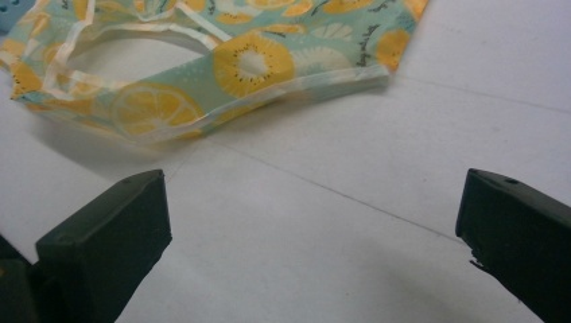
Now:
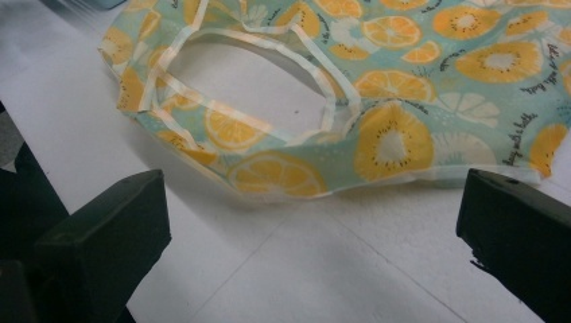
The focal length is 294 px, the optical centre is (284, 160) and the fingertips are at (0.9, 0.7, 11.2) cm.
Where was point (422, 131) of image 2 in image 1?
[281, 50]
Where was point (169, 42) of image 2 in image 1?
[62, 38]
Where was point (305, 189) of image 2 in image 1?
[182, 114]
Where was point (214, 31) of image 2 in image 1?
[113, 27]
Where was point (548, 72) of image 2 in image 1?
out of view
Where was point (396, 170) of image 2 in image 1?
[262, 84]
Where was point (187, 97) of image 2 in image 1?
[88, 83]
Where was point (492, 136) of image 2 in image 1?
[343, 46]
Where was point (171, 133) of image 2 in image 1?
[59, 100]
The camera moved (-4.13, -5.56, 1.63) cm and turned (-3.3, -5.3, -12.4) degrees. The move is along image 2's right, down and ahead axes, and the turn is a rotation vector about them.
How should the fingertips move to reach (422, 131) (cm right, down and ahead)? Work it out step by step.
In image 1: (281, 50)
Lens distortion: small
With the camera's turn undone = (281, 50) rotated by (3.3, 5.3, 12.4) degrees = (335, 34)
Disparity in y = 34 - 131 = -97 px
Pixels from centre = 34 - 160 = -126 px
Depth = (focal length · move down - pixels from centre · move ahead) / disparity = (294 · (-5.56) - (-126) · 1.63) / (-97) = (-1634.64 - (-205.38)) / (-97) = -1429.26 / (-97) = 14.7 cm
Right of the camera = (x - centre x) · depth / focal length = (422 - 284) · 14.7 / 294 = 6.9 cm
Down from the camera = (y - centre y) · depth / focal length = (131 - 160) · 14.7 / 294 = -1.4 cm
From the fingertips = (right, down, depth) - fingertips = (6.9, -1.4, 14.7) - (0.9, 0.7, 11.2) = (6.0, -2.1, 3.5) cm
If I closed now, would that point be between the fingertips? no
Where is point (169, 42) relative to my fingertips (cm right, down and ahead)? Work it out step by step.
In image 1: (62, 38)
Lens distortion: small
With the camera's turn undone = (62, 38) rotated by (3.3, 5.3, 12.4) degrees = (128, -16)
Disparity in y = -16 - 42 = -58 px
Pixels from centre = -16 - 160 = -176 px
Depth = (focal length · move down - pixels from centre · move ahead) / disparity = (294 · (-5.56) - (-176) · 1.63) / (-58) = (-1634.64 - (-286.88)) / (-58) = -1347.76 / (-58) = 23.2 cm
Right of the camera ≈ -9.2 cm
Down from the camera ≈ -9.4 cm
From the fingertips = (right, down, depth) - fingertips = (-9.2, -9.4, 23.2) - (0.9, 0.7, 11.2) = (-10.1, -10.1, 12.0) cm
If I closed now, would that point be between the fingertips? no
